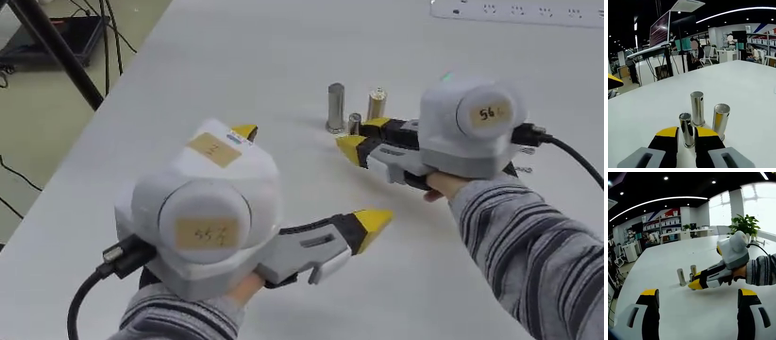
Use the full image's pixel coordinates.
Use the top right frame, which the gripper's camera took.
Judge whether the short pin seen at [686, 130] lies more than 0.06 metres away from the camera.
Yep.
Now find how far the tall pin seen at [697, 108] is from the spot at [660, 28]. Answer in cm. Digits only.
60
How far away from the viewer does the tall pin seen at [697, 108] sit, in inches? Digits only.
5
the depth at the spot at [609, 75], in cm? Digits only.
10
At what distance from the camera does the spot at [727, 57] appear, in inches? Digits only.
117
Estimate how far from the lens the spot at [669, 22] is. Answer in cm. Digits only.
43
